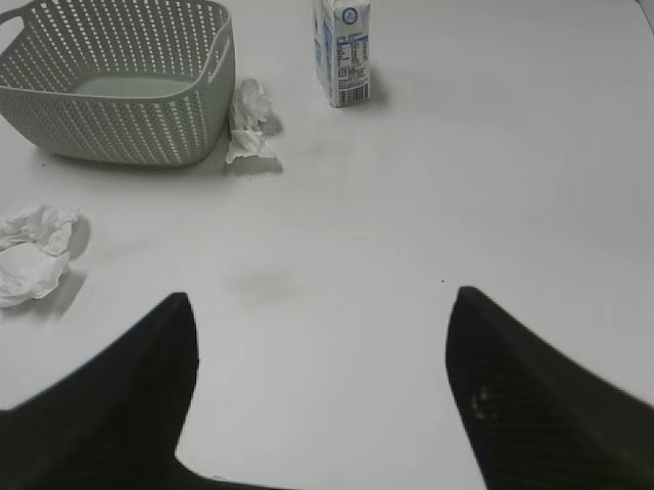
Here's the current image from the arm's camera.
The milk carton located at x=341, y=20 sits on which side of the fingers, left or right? Right.
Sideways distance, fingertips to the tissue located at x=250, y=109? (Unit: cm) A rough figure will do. 6 cm left.
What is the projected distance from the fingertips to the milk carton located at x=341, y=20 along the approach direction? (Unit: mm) 364 mm.
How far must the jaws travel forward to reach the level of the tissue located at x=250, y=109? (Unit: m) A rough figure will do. 0.37 m.
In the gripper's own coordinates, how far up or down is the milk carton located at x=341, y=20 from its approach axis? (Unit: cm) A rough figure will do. 6 cm up.
